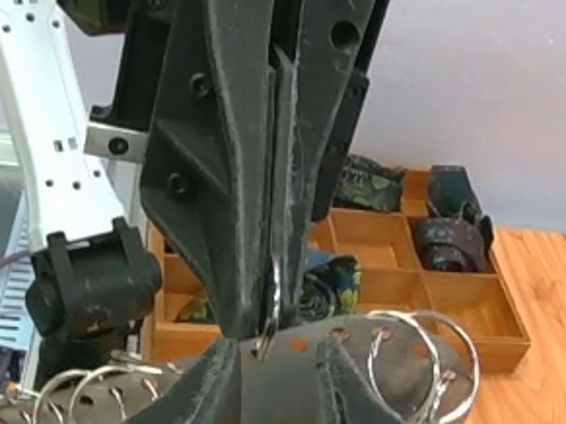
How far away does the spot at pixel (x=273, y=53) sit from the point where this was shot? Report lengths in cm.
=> 19.6 centimetres
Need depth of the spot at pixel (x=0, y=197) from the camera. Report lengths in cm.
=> 78.1 centimetres
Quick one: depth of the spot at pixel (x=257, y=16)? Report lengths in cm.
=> 18.9 centimetres
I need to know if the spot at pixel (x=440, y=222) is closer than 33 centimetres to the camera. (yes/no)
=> no
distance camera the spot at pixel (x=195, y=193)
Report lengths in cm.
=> 21.5 centimetres
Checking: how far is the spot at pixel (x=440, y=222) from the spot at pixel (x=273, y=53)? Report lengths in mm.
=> 574 millimetres
